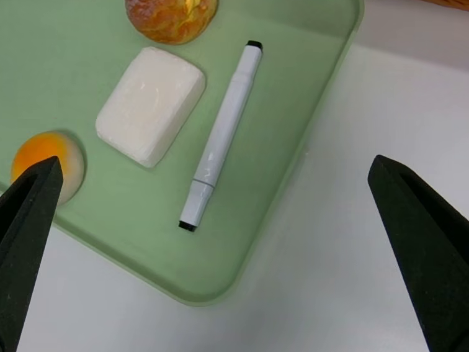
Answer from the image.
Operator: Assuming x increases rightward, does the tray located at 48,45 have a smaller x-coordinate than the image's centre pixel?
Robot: yes
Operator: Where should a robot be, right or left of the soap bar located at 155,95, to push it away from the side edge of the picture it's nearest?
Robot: left
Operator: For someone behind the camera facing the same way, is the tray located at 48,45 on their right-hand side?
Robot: no
